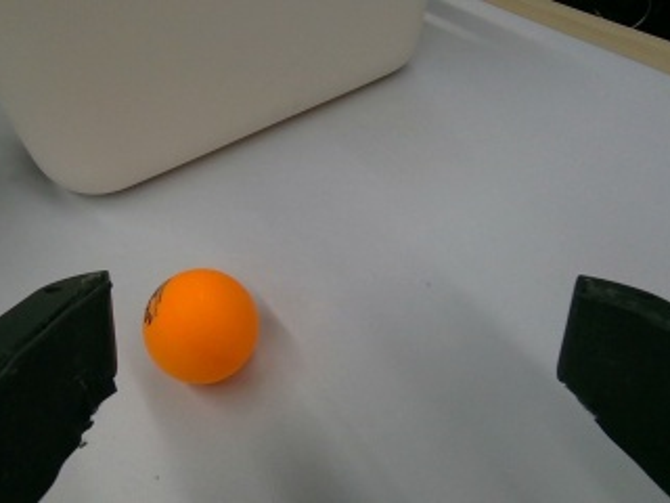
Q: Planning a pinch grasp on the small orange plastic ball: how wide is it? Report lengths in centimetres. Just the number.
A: 3.8
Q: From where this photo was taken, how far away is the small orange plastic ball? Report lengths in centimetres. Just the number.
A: 14.7
